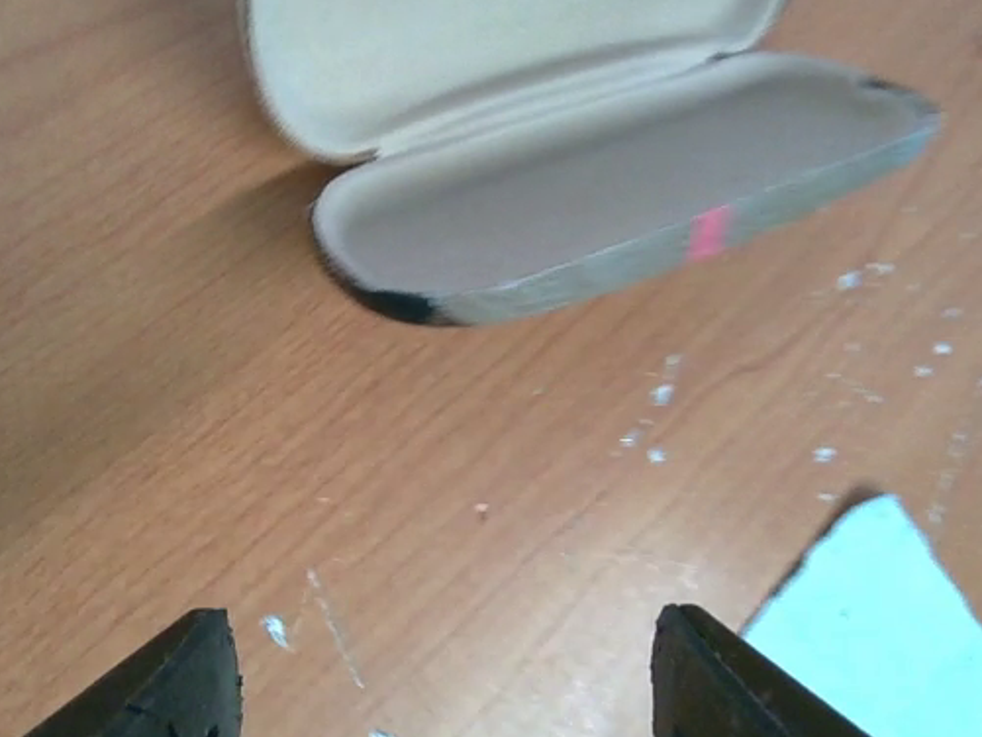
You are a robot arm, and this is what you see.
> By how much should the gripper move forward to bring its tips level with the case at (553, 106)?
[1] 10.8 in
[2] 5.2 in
[2] 5.2 in
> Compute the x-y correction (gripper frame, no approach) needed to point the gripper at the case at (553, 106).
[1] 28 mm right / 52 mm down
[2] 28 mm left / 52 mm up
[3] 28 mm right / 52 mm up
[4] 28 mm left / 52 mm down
[3] 28 mm right / 52 mm up
